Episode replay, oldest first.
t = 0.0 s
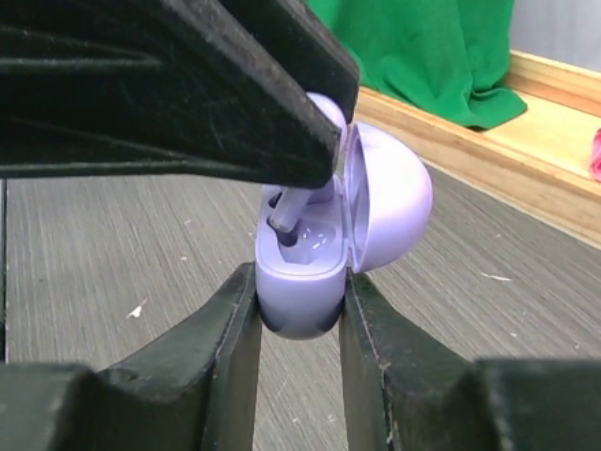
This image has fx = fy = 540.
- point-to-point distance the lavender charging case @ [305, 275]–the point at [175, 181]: 505 millimeters.
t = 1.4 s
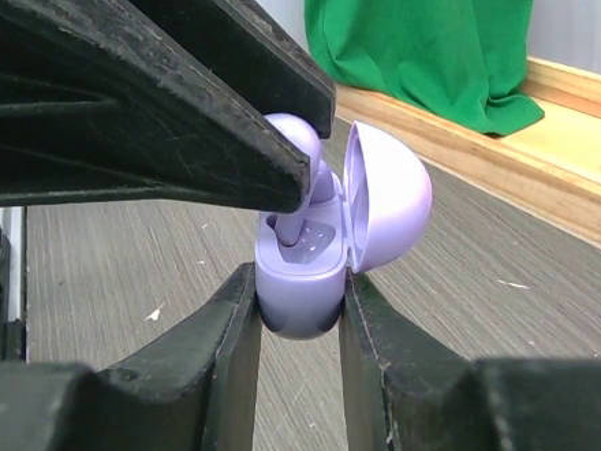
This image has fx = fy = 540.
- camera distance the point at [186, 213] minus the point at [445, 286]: 119 millimeters.
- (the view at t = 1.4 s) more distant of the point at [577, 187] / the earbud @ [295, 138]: The point at [577, 187].
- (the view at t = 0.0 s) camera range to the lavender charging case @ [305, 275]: 111 millimeters.
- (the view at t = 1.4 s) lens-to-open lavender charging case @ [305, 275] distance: 111 millimeters.
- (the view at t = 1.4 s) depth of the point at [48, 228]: 554 millimeters.
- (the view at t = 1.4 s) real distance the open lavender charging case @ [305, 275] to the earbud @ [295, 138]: 29 millimeters.
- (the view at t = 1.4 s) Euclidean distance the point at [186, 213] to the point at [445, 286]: 271 millimeters.
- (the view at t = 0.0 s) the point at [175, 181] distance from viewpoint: 593 millimeters.
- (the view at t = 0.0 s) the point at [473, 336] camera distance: 387 millimeters.
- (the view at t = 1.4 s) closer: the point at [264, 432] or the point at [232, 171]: The point at [232, 171].
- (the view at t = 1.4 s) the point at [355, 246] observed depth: 115 millimeters.
